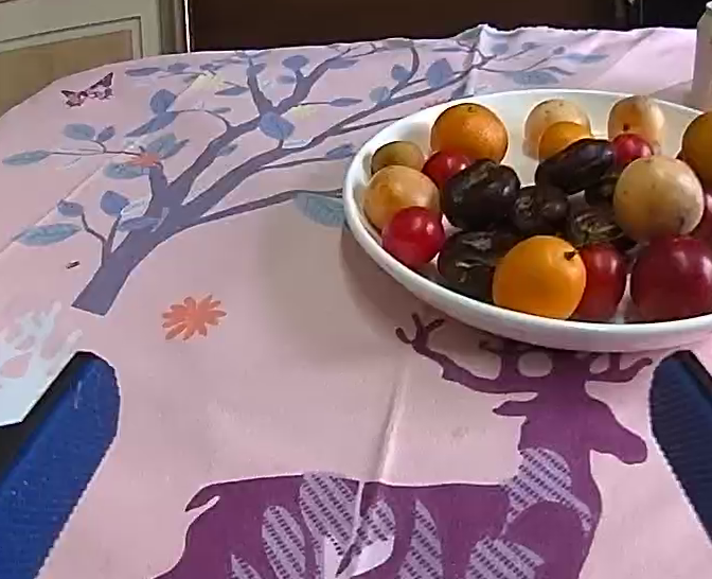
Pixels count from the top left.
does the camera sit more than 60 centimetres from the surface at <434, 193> no
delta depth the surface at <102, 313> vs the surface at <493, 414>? ~7.0 centimetres
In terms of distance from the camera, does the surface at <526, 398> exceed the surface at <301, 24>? no
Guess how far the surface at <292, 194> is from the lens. ~39.8 centimetres
